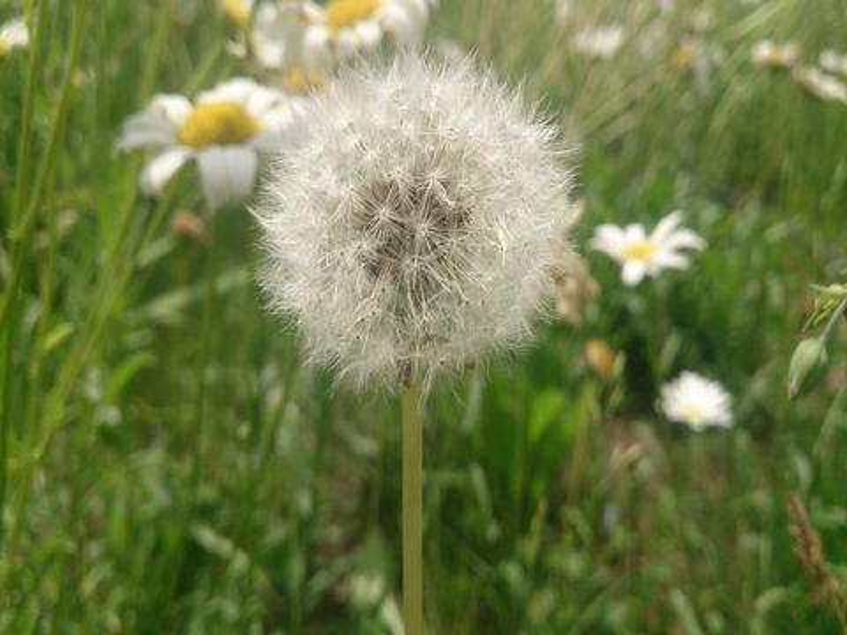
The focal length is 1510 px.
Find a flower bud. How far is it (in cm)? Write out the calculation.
Pixel: (807, 366)
Endpoints: (793, 399), (817, 337)
Span in pixels = sqrt((817 - 793)^2 + (399 - 337)^2) = 66 px
Actual span: about 1.1 cm
Distance = focal length * actual span / span in pixels = 1510 * 1.1 / 66 = 25.2 cm
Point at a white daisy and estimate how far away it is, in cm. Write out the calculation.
Pixel: (210, 136)
Endpoints: (120, 149), (292, 119)
Span in pixels = sqrt((292 - 120)^2 + (149 - 119)^2) = 175 px
Actual span: about 4.1 cm
Distance = focal length * actual span / span in pixels = 1510 * 4.1 / 175 = 35.4 cm
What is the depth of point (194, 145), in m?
0.350
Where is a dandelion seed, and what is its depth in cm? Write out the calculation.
Pixel: (413, 221)
Endpoints: (343, 373), (484, 76)
Span in pixels = sqrt((484 - 343)^2 + (373 - 76)^2) = 329 px
Actual span: about 5.5 cm
Distance = focal length * actual span / span in pixels = 1510 * 5.5 / 329 = 25.2 cm
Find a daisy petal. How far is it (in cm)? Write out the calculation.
Pixel: (147, 133)
Endpoints: (120, 136), (173, 127)
Span in pixels = sqrt((173 - 120)^2 + (136 - 127)^2) = 54 px
Actual span: about 1.2 cm
Distance = focal length * actual span / span in pixels = 1510 * 1.2 / 54 = 33.6 cm
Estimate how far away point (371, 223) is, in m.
0.250
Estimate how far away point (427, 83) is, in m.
0.261
